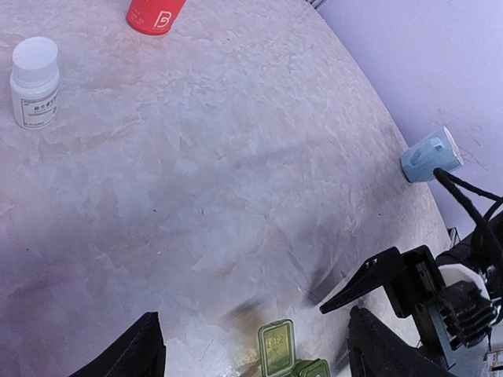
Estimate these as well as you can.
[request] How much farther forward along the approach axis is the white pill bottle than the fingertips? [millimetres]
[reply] 64 millimeters
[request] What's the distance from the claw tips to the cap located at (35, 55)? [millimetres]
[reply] 175 millimeters
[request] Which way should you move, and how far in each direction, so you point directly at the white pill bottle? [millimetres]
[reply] left 118 millimeters, up 96 millimeters
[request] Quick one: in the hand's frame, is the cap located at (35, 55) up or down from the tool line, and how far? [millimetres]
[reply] up 106 millimeters
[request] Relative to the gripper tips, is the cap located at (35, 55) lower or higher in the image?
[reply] higher
